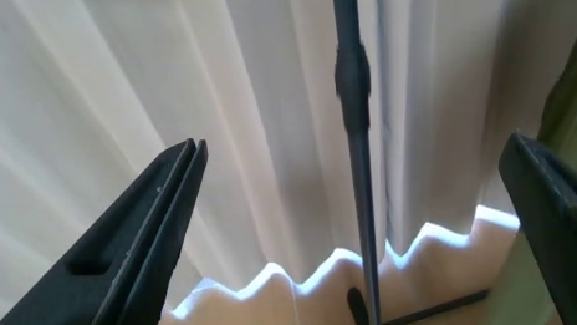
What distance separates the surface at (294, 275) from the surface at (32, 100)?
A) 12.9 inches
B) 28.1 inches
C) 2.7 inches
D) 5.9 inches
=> B) 28.1 inches
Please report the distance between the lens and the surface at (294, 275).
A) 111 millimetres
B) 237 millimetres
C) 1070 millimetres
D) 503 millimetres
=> C) 1070 millimetres
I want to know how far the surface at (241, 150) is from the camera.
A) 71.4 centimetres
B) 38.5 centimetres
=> A) 71.4 centimetres
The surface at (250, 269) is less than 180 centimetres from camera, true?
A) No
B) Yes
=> B) Yes
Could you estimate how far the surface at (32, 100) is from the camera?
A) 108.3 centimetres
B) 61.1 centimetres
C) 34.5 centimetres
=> B) 61.1 centimetres
